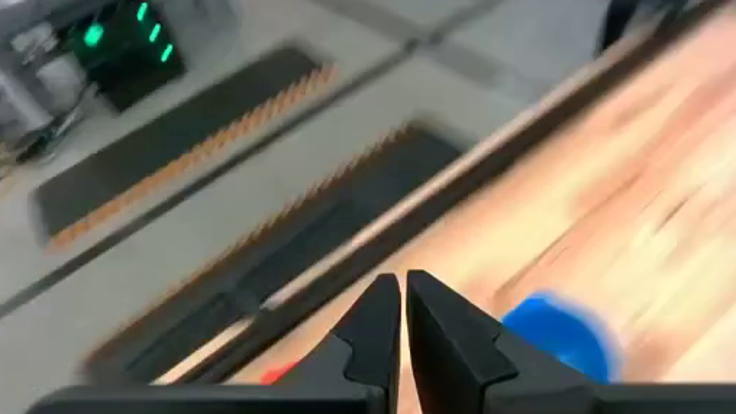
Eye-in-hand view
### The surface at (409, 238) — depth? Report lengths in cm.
46.9 cm

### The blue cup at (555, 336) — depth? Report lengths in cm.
35.6 cm

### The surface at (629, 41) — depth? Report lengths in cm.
57.9 cm

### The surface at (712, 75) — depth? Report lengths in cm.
52.6 cm

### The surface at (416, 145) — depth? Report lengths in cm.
156.4 cm

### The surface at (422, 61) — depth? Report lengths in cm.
207.8 cm

